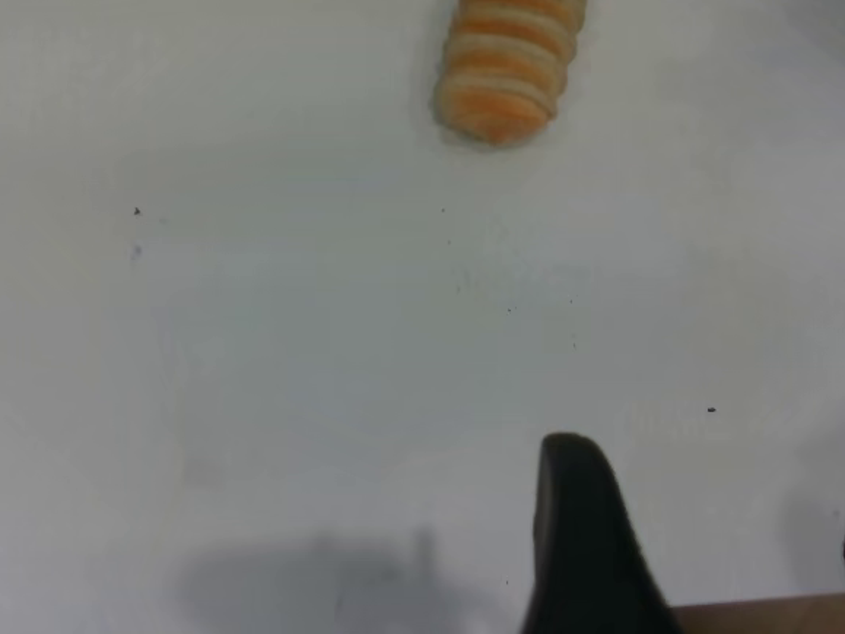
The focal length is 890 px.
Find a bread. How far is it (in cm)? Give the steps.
Location: (514, 35)
Edges: (454, 16), (576, 46)
Span in the image = √((576 − 454)² + (46 − 16)²) = 126 px
Real span ≈ 6.4 cm
Distance = focal length × real span ÷ span in the image = 890 × 6.4 ÷ 126 = 45.2 cm
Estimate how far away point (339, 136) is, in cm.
46.7
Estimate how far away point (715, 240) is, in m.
0.459
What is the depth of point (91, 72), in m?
0.471
